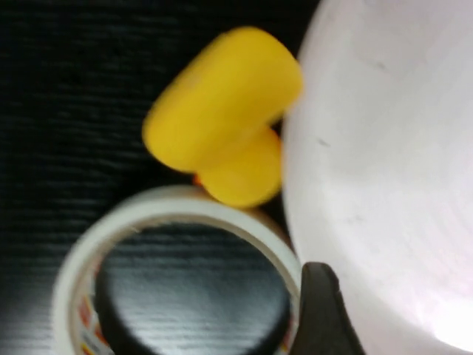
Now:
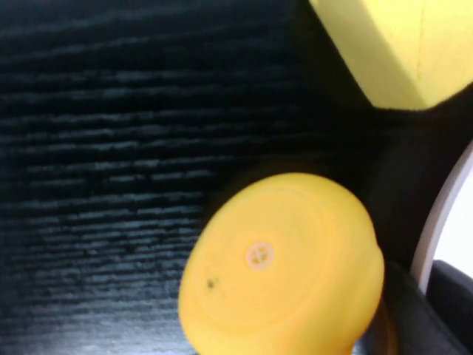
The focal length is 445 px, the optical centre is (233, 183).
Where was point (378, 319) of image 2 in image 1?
on the gripper
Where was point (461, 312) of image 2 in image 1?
on the gripper
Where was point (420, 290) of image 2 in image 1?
on the gripper
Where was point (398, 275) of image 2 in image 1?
on the gripper
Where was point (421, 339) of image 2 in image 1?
on the gripper
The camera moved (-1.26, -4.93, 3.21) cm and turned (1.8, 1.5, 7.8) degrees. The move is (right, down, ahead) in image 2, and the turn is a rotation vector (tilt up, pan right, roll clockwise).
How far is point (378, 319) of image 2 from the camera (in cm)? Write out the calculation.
Match in image 1: it moves with the camera, so can't triangulate
Depth ≈ 10.1 cm
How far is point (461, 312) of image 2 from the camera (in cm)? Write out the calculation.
Match in image 1: it moves with the camera, so can't triangulate
Depth ≈ 9.0 cm
